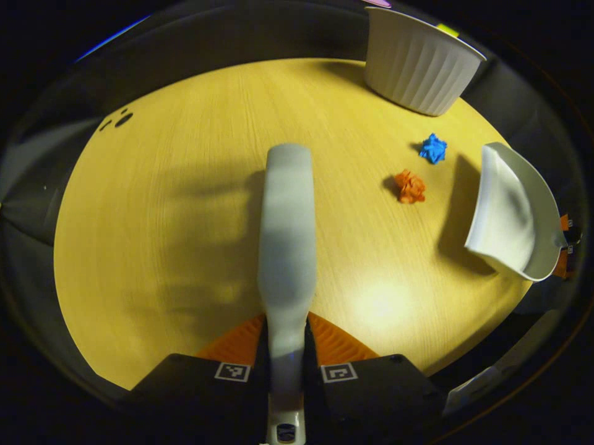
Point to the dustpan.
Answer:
(510, 213)

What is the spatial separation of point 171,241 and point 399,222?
0.23 meters

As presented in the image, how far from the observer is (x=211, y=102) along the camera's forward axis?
0.26 m

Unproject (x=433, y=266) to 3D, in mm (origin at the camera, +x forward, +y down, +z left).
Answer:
(165, 49, -142)

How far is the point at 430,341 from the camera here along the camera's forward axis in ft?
0.44

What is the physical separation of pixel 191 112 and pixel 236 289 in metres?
0.32

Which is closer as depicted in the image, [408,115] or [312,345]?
[312,345]

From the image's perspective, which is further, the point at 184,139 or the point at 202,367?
the point at 184,139

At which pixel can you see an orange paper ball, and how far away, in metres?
(411,186), 0.174 metres

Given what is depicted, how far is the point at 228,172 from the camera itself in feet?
0.65

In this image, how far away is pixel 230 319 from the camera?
14.6 centimetres

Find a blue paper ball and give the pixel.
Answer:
(434, 149)

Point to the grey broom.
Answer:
(286, 229)

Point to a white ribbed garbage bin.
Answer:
(419,62)

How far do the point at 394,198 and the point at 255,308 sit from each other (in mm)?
183

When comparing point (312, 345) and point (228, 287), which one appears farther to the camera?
point (228, 287)

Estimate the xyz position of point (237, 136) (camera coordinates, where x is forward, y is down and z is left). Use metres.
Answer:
(0.223, -0.126, 0.073)

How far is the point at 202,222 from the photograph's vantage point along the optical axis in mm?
178

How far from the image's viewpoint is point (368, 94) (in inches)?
10.86

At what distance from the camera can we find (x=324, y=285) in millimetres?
161

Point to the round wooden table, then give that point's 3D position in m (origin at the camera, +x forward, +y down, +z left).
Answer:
[166,204], at (0.185, -0.023, 0.145)

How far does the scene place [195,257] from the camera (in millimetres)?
165

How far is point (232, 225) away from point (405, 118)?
1.044 feet
